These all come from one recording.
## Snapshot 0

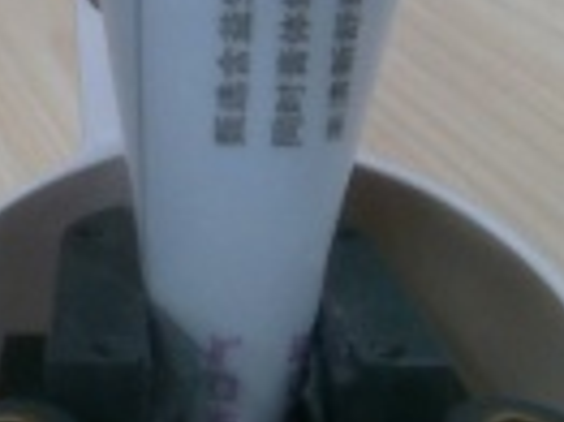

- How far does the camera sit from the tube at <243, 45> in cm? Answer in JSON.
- {"answer_cm": 6.6}
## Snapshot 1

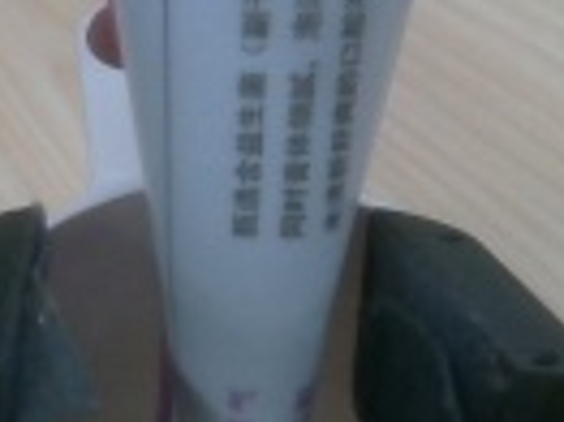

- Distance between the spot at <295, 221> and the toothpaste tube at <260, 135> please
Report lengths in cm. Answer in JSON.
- {"answer_cm": 0.7}
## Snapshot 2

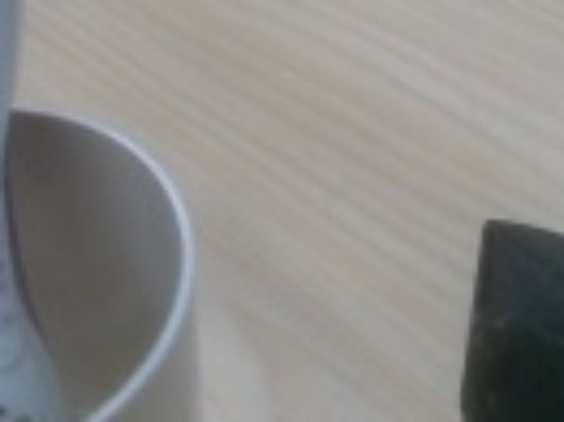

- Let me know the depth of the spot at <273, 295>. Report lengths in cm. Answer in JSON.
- {"answer_cm": 26.2}
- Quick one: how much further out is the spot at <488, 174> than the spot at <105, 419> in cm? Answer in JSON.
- {"answer_cm": 16.7}
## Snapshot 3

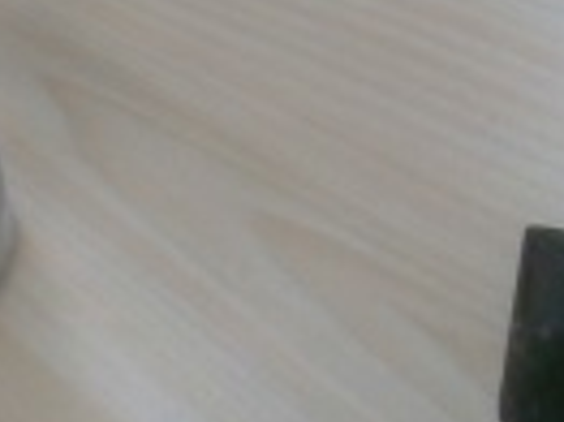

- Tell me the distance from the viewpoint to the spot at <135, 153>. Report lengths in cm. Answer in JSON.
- {"answer_cm": 26.0}
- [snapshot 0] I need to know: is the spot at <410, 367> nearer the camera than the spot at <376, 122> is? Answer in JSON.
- {"answer": true}
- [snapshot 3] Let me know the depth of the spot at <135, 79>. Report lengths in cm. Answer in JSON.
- {"answer_cm": 28.0}
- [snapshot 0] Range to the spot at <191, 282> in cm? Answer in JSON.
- {"answer_cm": 7.6}
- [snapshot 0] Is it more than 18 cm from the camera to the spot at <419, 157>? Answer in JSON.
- {"answer": true}
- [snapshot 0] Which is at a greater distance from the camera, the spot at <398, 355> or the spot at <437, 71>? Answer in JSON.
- {"answer": "spot at <437, 71>"}
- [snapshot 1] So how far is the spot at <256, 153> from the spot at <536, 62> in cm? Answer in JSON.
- {"answer_cm": 23.5}
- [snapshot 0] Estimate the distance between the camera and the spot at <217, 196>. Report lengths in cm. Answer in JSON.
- {"answer_cm": 7.2}
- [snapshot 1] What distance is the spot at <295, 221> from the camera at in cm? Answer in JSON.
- {"answer_cm": 7.2}
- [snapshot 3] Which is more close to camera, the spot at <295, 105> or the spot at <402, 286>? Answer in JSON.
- {"answer": "spot at <402, 286>"}
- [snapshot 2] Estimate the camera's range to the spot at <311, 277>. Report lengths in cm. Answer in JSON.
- {"answer_cm": 26.6}
